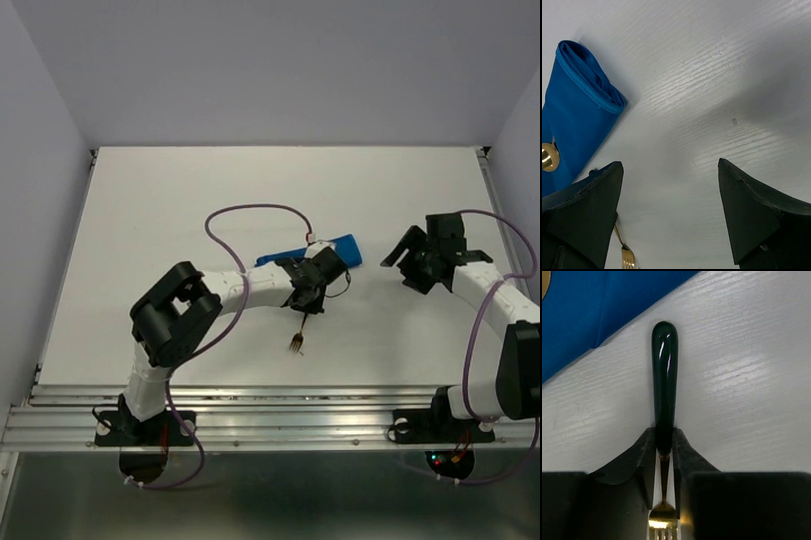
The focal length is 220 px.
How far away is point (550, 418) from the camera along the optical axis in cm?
14.0

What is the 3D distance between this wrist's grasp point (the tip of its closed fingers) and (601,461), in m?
0.051

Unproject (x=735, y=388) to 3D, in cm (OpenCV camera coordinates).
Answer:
(3.8, -1.1, 14.3)

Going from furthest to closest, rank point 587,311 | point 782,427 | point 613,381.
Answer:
1. point 782,427
2. point 613,381
3. point 587,311

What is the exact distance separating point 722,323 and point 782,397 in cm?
6.5

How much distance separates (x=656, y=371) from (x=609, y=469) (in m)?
0.067

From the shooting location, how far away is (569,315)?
0.107 m

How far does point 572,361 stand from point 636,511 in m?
0.098

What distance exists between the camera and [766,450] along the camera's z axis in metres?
0.162

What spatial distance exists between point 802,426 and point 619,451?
0.132 metres

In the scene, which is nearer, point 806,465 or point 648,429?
point 648,429

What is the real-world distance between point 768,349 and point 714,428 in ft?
0.201

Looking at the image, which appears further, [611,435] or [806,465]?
[806,465]

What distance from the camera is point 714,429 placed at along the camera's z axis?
0.153 m

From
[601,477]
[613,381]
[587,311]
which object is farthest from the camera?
[613,381]

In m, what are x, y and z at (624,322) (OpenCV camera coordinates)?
(-0.027, -0.043, 0.113)

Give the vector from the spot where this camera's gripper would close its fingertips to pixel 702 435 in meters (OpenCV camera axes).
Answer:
(0.026, 0.003, 0.005)

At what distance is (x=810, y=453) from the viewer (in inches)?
6.55

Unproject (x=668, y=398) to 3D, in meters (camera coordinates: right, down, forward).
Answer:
(-0.005, -0.004, 0.134)

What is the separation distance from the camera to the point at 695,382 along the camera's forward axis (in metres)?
0.139

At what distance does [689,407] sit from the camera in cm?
14.5

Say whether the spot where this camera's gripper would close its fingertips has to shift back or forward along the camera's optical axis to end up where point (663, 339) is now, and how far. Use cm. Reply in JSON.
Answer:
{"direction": "back", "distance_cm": 2.9}

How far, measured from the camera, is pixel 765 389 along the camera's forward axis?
145mm

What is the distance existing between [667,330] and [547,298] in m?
0.060

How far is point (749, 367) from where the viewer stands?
0.454ft

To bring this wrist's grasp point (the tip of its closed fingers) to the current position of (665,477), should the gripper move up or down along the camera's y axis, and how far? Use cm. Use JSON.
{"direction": "down", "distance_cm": 3.4}
